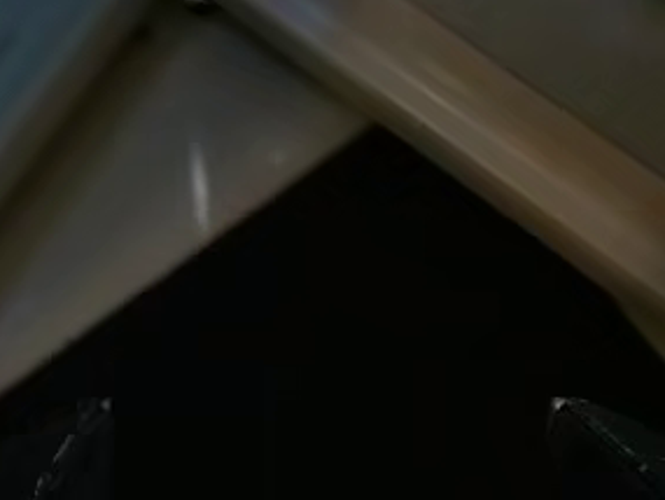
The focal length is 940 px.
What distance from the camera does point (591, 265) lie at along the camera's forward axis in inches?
26.76

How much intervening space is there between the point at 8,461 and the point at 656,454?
0.061 m

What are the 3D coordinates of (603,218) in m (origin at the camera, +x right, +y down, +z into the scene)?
(0.186, -0.020, 0.661)

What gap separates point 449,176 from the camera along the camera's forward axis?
28.13 inches

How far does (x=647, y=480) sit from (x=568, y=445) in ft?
0.061

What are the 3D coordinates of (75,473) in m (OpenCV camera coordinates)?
(-0.024, 0.021, 0.086)

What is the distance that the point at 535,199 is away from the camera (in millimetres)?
665

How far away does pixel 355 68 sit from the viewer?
69.7cm

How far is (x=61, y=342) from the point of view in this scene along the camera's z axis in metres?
0.646

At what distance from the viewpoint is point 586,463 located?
0.318ft

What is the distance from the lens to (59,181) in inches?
26.94

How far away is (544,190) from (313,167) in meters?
0.167

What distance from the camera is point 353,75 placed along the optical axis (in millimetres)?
694

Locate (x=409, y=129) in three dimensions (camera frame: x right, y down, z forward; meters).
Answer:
(0.056, -0.086, 0.697)

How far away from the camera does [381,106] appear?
69.8cm
